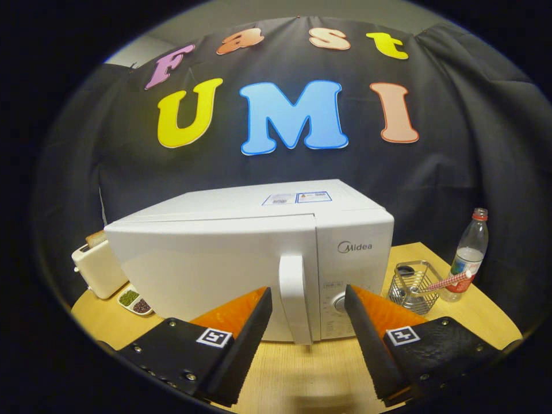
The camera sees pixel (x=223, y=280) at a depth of 6.7 in.
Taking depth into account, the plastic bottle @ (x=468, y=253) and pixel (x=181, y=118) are 36.5 in apart.
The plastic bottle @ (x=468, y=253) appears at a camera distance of 6.7 in.
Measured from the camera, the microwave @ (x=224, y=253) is 6.3 in away.
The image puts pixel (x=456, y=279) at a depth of 5.4 in.
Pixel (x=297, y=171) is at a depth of 23.1 in.
